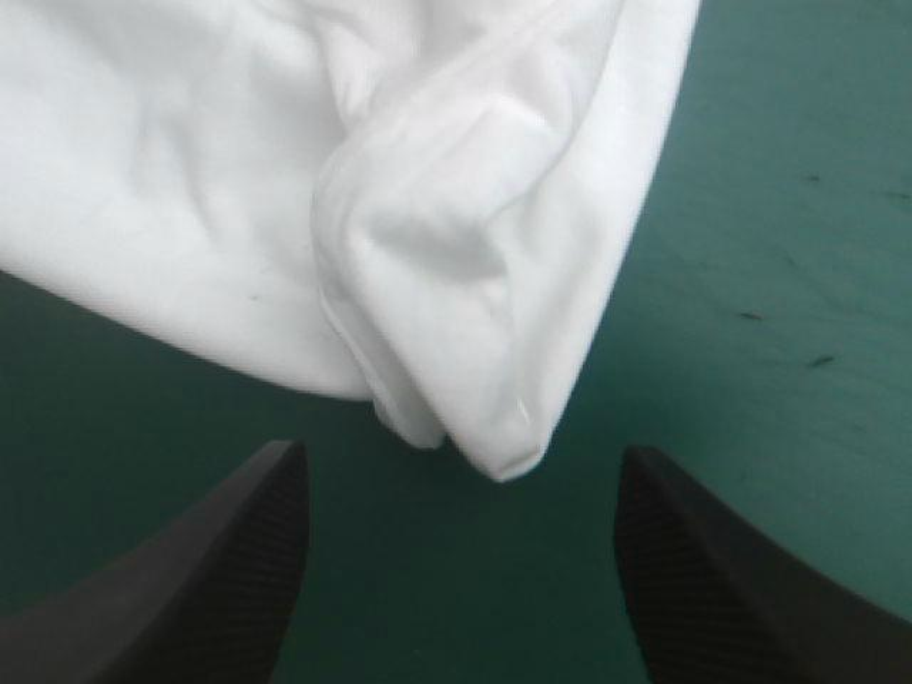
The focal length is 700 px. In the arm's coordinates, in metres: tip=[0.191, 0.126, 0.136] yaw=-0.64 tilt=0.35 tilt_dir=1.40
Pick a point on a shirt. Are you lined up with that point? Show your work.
Shirt: at (486, 356)
Going straight down, the gripper lands at: (483, 450)
Offset right in the picture: about 0.001 m
Offset up in the picture: about 0.021 m
Picture right, in the arm's axes = (cos(yaw), sin(yaw)) = (cos(-0.64), sin(-0.64)) = (0.802, -0.597)
Picture up, in the arm's axes = (-sin(yaw), cos(yaw)) = (0.597, 0.802)
Move = offset right * picture right + offset up * picture up = 0.001 * (0.802, -0.597) + 0.021 * (0.597, 0.802) = (0.013, 0.016) m
New position = tip + move = (0.191, 0.126) + (0.013, 0.016) = (0.204, 0.142) m
Distance to move = sqrt(0.013^2 + 0.016^2) = 0.021 m
Lined up (within 0.02 m)? 0.021 >= 0.02, so no
